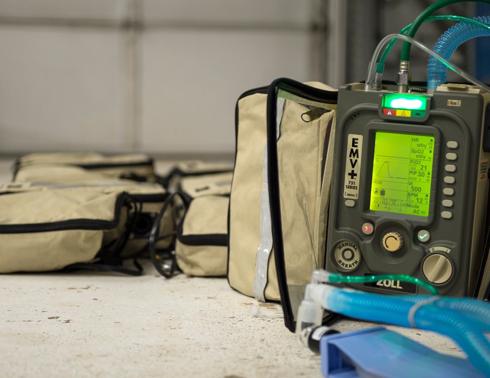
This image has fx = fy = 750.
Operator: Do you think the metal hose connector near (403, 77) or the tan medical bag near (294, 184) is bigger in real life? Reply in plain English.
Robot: In real life, the tan medical bag.
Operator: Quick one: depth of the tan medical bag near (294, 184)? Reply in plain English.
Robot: Looks like 1060 millimetres.
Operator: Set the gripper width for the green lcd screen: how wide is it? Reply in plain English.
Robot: My estimate is 80 millimetres.
